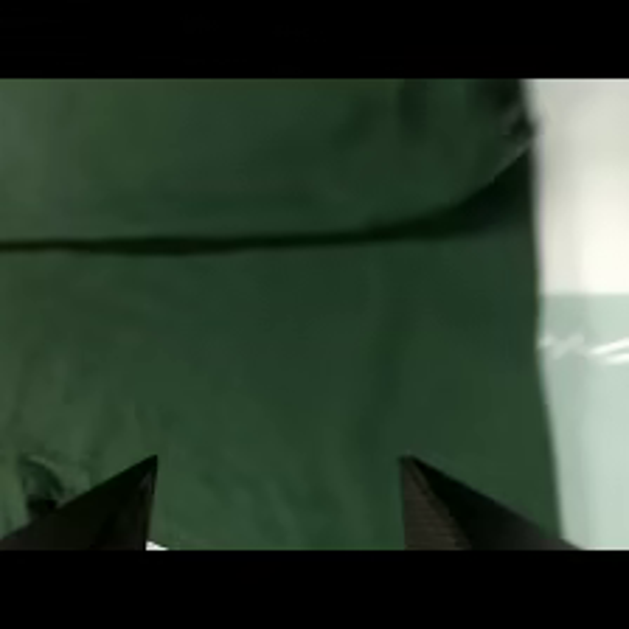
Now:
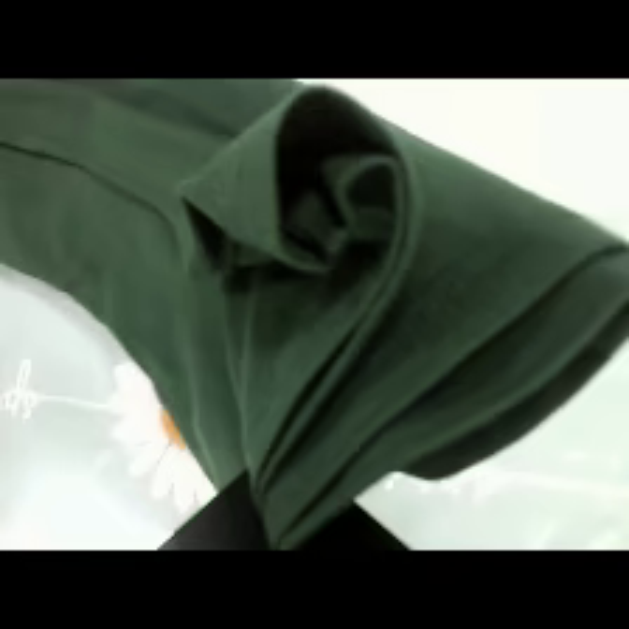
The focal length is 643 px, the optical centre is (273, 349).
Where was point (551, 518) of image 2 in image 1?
out of view
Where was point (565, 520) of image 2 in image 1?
out of view
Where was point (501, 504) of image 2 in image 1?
out of view
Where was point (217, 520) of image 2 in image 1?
on the gripper
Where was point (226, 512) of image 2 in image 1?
on the gripper
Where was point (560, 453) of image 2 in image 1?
out of view
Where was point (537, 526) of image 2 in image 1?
out of view
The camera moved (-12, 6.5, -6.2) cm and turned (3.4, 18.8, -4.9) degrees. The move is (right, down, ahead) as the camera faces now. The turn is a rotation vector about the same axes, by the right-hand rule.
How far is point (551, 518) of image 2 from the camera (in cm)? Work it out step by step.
Same point in image 1: out of view, so can't triangulate
Depth by eye: about 34.8 cm
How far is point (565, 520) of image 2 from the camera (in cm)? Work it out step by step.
Same point in image 1: out of view, so can't triangulate
Depth by eye: about 34.5 cm
